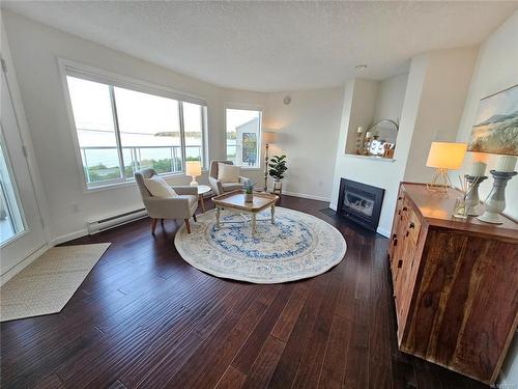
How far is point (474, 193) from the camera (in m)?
1.42
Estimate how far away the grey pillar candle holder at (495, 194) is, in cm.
129.0
